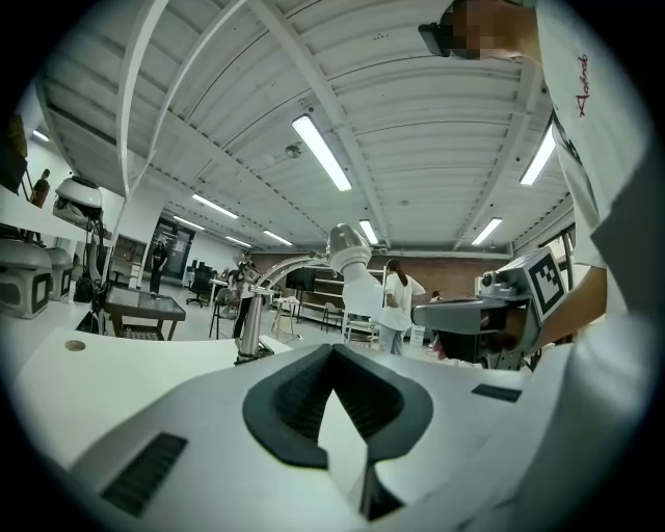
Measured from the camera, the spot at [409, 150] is 1.63 metres away.
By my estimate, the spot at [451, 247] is 4.01 metres from the camera.
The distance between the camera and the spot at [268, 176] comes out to 2.56 metres.
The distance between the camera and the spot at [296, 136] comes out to 1.71 metres.
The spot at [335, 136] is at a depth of 1.66 metres.
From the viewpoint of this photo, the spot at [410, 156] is 1.72 metres away.
